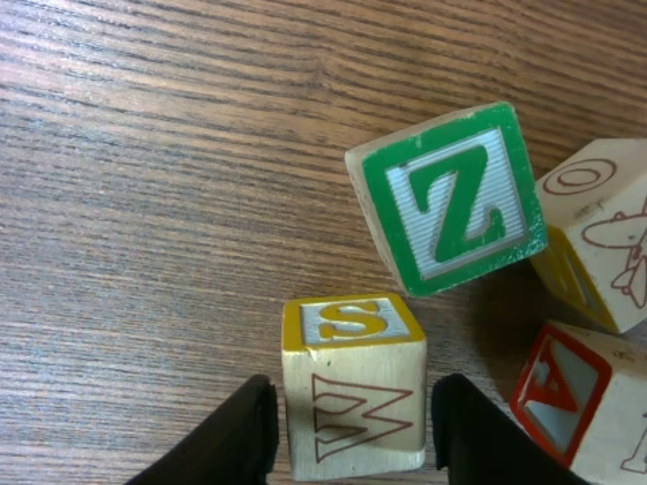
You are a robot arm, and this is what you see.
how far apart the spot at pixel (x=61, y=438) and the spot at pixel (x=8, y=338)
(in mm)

30

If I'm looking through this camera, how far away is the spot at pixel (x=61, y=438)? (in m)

0.122

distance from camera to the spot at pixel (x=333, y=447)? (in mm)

89

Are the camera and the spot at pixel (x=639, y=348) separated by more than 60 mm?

Yes

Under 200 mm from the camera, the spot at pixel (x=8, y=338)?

Yes

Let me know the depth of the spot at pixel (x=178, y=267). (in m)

0.113

